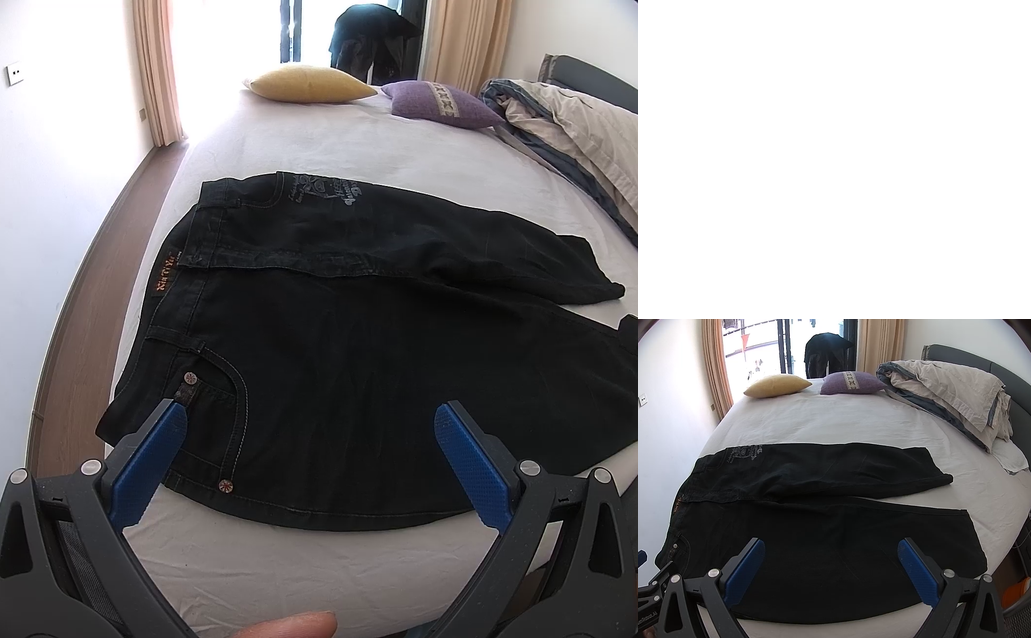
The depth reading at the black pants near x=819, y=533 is 10.2 inches.
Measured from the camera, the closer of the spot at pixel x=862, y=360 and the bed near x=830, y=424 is the bed near x=830, y=424.
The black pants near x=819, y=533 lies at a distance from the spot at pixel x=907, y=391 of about 39.0 inches.
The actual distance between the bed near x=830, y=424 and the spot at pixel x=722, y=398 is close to 94.2 inches.
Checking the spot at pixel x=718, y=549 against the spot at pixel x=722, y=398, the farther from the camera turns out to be the spot at pixel x=722, y=398.
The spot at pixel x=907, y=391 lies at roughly 33.2 inches from the camera.
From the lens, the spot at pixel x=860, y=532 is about 10.4 inches away.
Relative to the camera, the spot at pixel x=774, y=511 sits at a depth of 10.8 inches.
